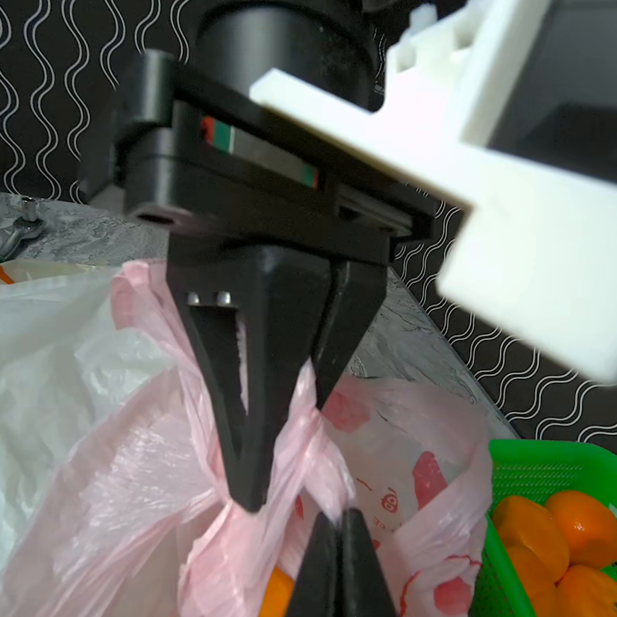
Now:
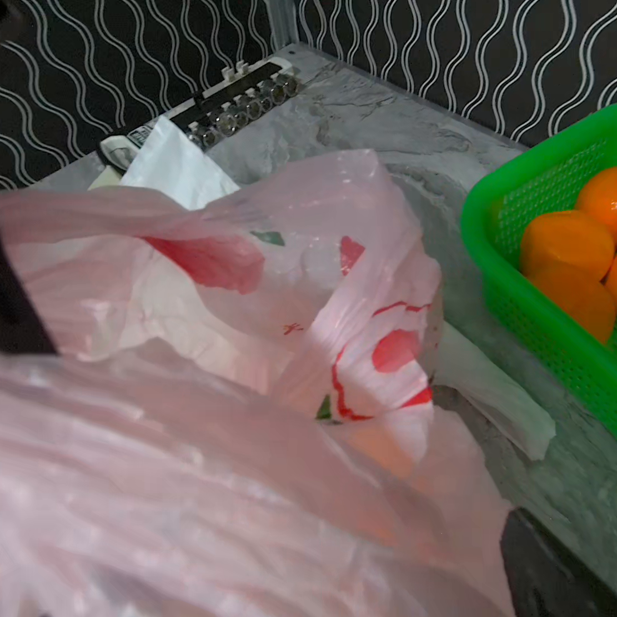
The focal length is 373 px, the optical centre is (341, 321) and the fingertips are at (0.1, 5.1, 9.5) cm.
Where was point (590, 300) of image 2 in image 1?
[544, 596]
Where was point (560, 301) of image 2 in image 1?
[520, 583]
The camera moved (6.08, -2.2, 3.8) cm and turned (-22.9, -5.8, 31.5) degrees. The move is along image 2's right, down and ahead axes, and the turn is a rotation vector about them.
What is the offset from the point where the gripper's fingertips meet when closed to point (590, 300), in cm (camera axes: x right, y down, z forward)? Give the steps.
Match in image 1: (544, 596)
Lens distortion: small, but non-square pixels can throw off triangulation
Depth by eye ≈ 27.7 cm
Right of the camera = (x - centre x) × depth / focal length = (590 - 341) × 27.7 / 373 = 18.5 cm
Down from the camera = (y - centre y) × depth / focal length = (300 - 321) × 27.7 / 373 = -1.6 cm
From the fingertips = (right, down, depth) - fingertips = (18.5, -1.6, 27.7) - (0.1, 5.1, 9.5) = (18.4, -6.7, 18.2) cm
Would closing now pinch that exact spot? no
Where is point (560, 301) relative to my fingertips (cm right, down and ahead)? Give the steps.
Match in image 1: (520, 583)
Lens distortion: small, but non-square pixels can throw off triangulation
Depth by eye ≈ 27.8 cm
Right of the camera = (x - centre x) × depth / focal length = (560 - 341) × 27.8 / 373 = 16.3 cm
Down from the camera = (y - centre y) × depth / focal length = (301 - 321) × 27.8 / 373 = -1.5 cm
From the fingertips = (right, down, depth) - fingertips = (16.3, -1.5, 27.8) - (0.1, 5.1, 9.5) = (16.2, -6.6, 18.3) cm
Would closing now pinch that exact spot? no
